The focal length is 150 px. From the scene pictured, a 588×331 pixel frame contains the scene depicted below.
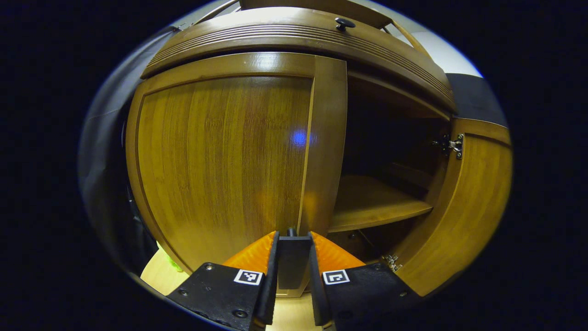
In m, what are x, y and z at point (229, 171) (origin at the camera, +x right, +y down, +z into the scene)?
(-0.055, 0.004, 0.117)

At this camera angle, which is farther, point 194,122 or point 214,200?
point 214,200

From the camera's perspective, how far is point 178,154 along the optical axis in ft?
0.346

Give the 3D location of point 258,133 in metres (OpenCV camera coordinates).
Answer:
(-0.028, -0.031, 0.110)

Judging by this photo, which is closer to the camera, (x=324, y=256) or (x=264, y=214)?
(x=324, y=256)

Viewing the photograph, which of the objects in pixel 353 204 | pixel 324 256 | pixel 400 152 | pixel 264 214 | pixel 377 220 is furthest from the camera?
pixel 400 152

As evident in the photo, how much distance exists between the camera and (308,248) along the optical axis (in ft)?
0.362

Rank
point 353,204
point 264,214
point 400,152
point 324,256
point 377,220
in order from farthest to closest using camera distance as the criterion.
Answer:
point 400,152 → point 353,204 → point 377,220 → point 264,214 → point 324,256

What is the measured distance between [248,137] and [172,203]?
12.3 centimetres

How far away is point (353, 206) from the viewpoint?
219mm

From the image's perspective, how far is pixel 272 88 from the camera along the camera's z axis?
10.0cm

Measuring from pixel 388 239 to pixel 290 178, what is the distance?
414 mm

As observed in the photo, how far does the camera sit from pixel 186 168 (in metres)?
0.110

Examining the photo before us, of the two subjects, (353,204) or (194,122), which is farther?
(353,204)

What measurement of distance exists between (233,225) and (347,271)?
11.8 centimetres

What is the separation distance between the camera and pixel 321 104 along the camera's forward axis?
10.7cm

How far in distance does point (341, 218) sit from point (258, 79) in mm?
203

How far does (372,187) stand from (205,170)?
0.345 meters

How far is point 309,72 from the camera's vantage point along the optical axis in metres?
0.097

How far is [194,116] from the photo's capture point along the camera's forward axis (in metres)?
0.098

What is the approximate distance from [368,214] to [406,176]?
0.618 ft

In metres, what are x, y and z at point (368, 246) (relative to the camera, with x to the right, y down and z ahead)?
(0.262, 0.314, 0.399)

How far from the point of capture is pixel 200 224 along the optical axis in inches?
5.06
